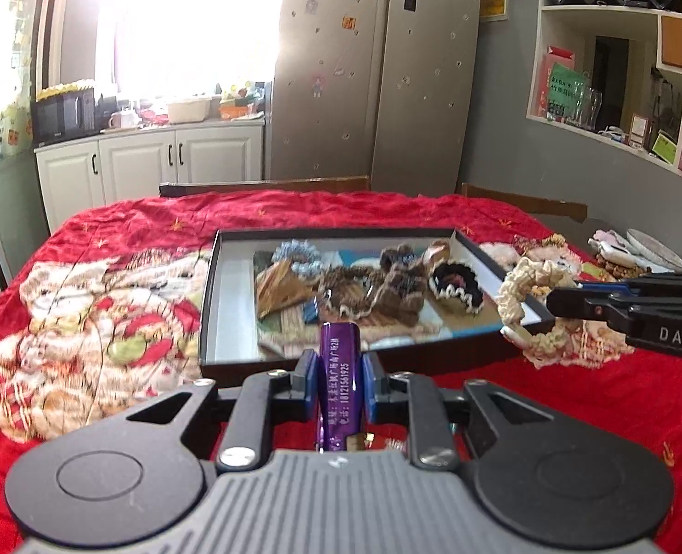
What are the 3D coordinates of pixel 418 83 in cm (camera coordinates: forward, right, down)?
(131.4, 34.5, -85.8)

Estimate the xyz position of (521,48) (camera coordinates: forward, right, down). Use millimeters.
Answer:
(1088, 792, -996)

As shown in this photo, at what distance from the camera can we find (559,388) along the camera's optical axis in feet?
0.862

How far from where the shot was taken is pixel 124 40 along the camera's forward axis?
1.444 metres

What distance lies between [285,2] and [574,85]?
1169 mm

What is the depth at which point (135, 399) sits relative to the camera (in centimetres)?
21.6

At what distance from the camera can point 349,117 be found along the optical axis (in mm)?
1336

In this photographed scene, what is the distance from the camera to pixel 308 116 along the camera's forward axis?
1298 mm

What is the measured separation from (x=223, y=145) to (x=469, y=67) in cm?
128.5

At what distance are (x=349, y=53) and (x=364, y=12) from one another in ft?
0.671

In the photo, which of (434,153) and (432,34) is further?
(434,153)

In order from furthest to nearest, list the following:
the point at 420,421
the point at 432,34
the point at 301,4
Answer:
the point at 432,34 > the point at 301,4 > the point at 420,421

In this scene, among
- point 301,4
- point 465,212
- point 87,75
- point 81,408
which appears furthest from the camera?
point 87,75

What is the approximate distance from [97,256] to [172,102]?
1.515 metres

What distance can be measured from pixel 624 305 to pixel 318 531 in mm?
189

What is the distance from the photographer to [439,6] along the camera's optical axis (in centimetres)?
112.6

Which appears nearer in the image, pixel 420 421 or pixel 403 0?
pixel 420 421

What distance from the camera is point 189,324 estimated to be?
0.303 metres

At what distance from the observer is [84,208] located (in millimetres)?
1504

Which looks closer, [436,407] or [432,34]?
[436,407]

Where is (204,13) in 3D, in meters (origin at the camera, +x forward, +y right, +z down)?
(1.514, -0.839, -1.622)

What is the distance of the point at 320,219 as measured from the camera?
0.534 metres

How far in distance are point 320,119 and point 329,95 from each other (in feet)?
0.370
